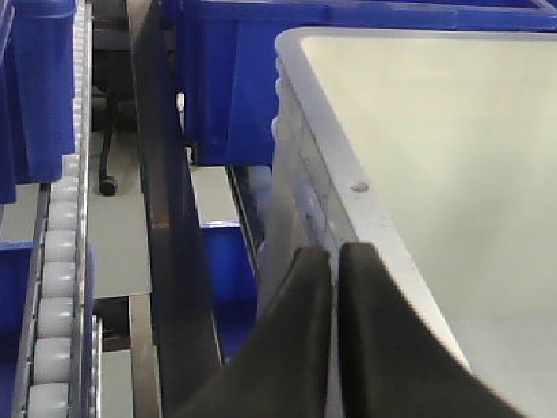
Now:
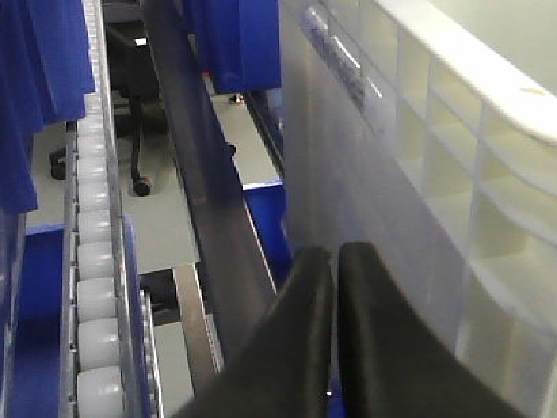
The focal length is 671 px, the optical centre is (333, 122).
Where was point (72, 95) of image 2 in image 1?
[50, 158]
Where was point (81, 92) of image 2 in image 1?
[60, 155]
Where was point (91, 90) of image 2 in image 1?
[70, 151]
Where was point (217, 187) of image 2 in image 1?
[187, 296]
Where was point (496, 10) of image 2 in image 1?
[490, 161]
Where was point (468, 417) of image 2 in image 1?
on the gripper
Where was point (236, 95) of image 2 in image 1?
[218, 167]
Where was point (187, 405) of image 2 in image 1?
on the gripper
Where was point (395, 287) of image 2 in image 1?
on the gripper
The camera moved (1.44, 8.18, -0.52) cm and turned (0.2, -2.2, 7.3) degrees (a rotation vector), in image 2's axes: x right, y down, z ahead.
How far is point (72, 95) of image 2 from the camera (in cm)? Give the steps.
Match in image 1: (50, 158)
Lens distortion: small
Without the rotation = (50, 158) rotated by (-0.2, 2.2, -7.3) degrees = (87, 193)
Parallax in y = 193 − 95 = 98 px
Pixels from centre = 193 − 122 = 71 px
Depth = (focal length × move down − pixels from centre × move ahead) ÷ parallax = (671 × 8.18 − 71 × (-0.52)) ÷ 98 = (5488.78 − (-36.92)) ÷ 98 = 5525.7 ÷ 98 = 56.4 cm
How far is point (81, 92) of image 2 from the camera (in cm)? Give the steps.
Match in image 1: (60, 155)
Lens distortion: small
Without the rotation = (60, 155) rotated by (-0.2, 2.2, -7.3) degrees = (96, 189)
Parallax in y = 189 − 92 = 97 px
Pixels from centre = 189 − 122 = 67 px
Depth = (focal length × move down − pixels from centre × move ahead) ÷ parallax = (671 × 8.18 − 67 × (-0.52)) ÷ 97 = (5488.78 − (-34.84)) ÷ 97 = 5523.62 ÷ 97 = 56.9 cm
